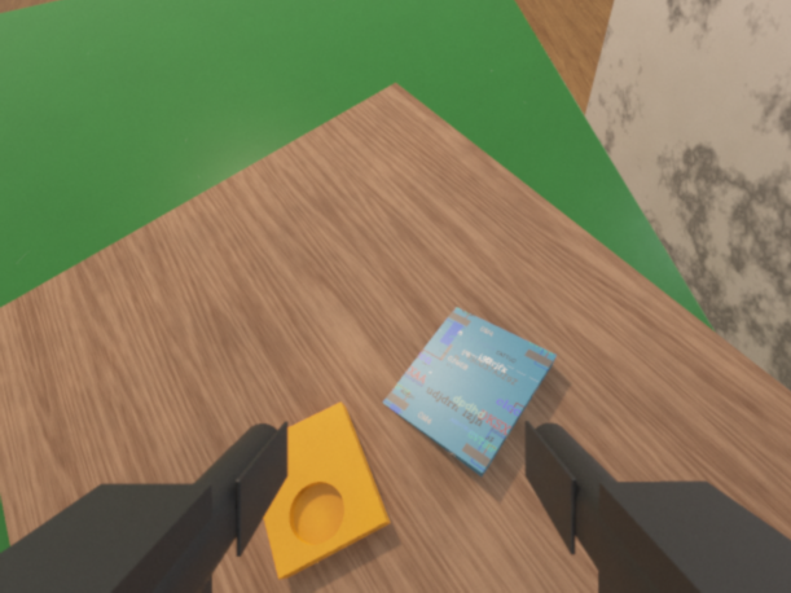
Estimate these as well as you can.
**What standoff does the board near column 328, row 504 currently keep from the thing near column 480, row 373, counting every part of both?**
0.021 m

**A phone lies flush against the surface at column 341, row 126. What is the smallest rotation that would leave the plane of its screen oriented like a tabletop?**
0 degrees

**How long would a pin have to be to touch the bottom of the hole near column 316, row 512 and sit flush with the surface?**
0.007 m

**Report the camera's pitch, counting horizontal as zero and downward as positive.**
60 degrees

